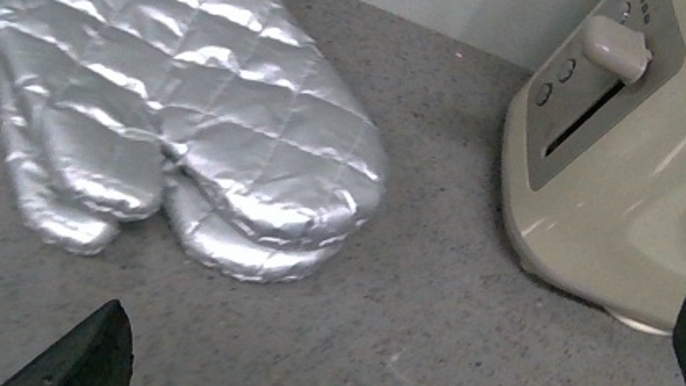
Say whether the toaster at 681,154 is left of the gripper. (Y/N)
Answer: N
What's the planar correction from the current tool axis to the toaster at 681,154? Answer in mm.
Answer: right by 136 / down by 54
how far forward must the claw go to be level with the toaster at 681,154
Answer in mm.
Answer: 169
